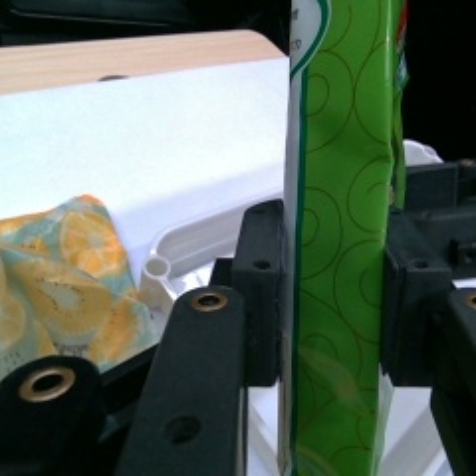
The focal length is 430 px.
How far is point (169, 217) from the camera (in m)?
0.33
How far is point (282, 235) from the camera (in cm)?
9.3
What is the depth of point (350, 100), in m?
0.08
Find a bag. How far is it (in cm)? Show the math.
Location: (346, 199)
Edges: (287, 236), (386, 238)
Size in the image = √((386 − 287)² + (238 − 236)²) = 99 px
Actual size ≈ 2.0 cm
Distance from the camera = focal length × actual size / size in the image = 430 × 2.0 / 99 = 8.7 cm
